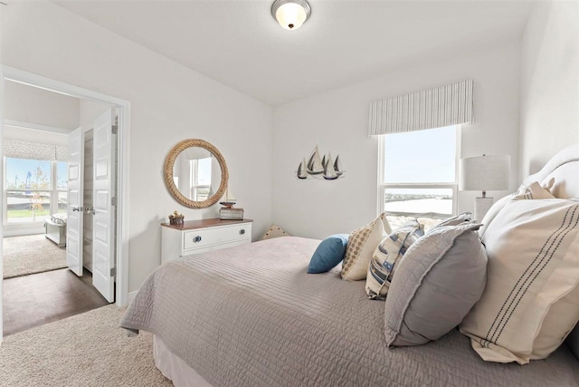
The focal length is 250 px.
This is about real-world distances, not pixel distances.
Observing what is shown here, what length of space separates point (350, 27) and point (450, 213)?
213 centimetres

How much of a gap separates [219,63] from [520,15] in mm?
2775

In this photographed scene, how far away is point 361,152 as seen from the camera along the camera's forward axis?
3.24 m

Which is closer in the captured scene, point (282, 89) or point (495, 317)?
point (495, 317)

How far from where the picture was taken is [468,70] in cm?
253

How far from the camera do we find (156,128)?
2.71 meters

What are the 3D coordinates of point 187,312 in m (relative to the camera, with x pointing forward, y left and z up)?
(1.30, 0.53, -0.61)

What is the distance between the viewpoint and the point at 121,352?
1.78m

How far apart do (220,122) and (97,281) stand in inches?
93.2

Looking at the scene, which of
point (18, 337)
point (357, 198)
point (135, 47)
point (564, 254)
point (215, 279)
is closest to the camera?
point (564, 254)

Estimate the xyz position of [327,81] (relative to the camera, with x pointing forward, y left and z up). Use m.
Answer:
(3.22, -0.49, 1.44)

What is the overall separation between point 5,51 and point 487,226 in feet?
10.5

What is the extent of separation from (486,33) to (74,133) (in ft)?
16.2

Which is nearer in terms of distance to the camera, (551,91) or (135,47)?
(551,91)

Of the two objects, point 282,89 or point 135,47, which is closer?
point 135,47

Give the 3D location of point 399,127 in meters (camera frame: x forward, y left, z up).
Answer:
(2.92, -1.28, 0.77)

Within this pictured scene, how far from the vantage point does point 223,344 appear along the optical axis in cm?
111

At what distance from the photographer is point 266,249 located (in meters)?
1.98

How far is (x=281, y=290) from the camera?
1198mm

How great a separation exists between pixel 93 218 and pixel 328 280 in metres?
2.97

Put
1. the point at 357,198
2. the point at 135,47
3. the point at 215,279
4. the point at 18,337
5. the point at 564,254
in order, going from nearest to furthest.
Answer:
the point at 564,254
the point at 215,279
the point at 18,337
the point at 135,47
the point at 357,198

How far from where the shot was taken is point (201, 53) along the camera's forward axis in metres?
2.64

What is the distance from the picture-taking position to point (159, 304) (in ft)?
4.82
